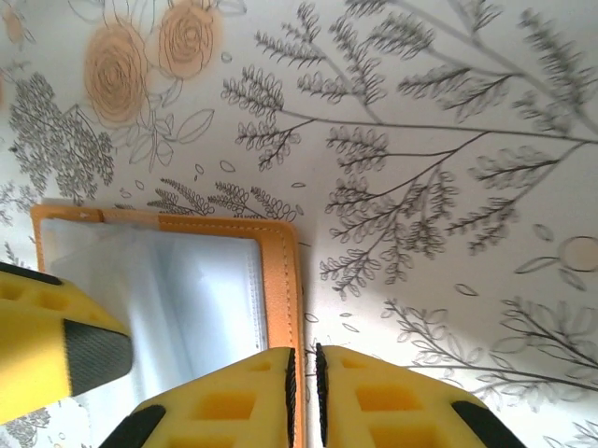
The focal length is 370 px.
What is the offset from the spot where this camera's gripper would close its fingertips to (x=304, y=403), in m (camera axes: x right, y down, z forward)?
(0.000, 0.028, 0.036)

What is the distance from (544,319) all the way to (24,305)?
148mm

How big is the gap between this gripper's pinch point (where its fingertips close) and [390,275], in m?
0.036

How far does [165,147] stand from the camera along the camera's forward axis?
14.3 cm

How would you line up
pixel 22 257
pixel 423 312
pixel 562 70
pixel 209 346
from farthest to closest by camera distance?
pixel 22 257, pixel 209 346, pixel 423 312, pixel 562 70

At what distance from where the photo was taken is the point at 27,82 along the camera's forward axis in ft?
0.591

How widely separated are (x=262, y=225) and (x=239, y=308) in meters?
0.032

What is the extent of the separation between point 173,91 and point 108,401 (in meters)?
0.154

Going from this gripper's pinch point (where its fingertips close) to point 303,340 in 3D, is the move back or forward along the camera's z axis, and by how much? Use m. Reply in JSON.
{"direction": "forward", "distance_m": 0.033}

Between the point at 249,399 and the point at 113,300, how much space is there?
11.1 cm

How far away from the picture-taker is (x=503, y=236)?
0.093 metres

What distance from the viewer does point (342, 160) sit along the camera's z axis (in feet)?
0.361

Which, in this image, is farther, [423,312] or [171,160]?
[171,160]

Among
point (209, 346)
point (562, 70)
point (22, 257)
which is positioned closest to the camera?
point (562, 70)

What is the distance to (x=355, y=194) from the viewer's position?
0.110 m

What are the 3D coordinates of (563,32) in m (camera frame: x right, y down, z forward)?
(0.059, -0.043, 0.081)

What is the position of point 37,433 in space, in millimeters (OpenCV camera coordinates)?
(-172, 137, 235)

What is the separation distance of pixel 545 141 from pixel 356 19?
0.059 metres

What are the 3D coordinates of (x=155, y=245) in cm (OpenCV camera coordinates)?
(-5.9, 0.9, 14.7)

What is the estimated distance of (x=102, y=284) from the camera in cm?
15.8

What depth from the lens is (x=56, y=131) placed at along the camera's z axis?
175 mm

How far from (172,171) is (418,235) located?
96 mm

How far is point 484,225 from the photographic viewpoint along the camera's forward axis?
95 millimetres

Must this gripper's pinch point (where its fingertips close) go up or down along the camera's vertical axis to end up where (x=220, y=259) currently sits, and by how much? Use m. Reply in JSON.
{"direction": "up", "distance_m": 0.023}

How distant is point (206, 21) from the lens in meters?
0.125

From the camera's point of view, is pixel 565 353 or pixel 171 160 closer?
pixel 565 353

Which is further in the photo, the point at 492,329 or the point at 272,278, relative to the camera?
the point at 272,278
